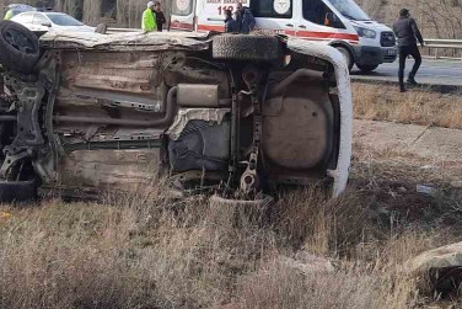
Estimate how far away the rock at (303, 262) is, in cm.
437.5
